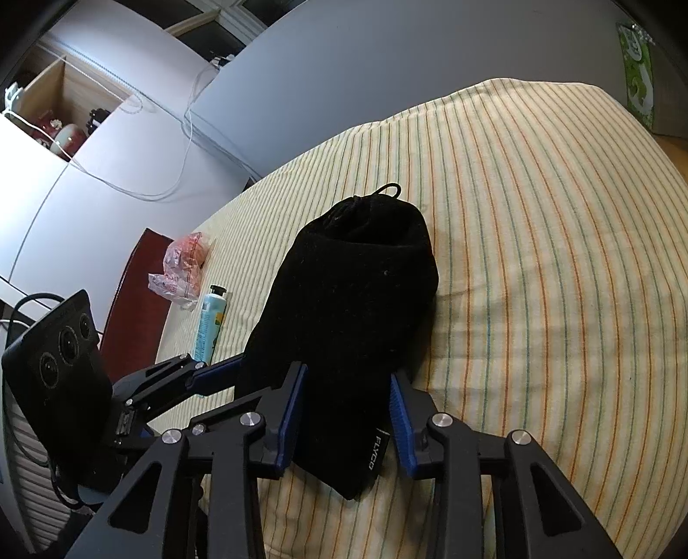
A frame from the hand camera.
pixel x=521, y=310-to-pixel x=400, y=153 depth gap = 0.092 m.
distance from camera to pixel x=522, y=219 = 0.107 m.
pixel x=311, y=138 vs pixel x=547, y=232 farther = Pixel x=311, y=138.
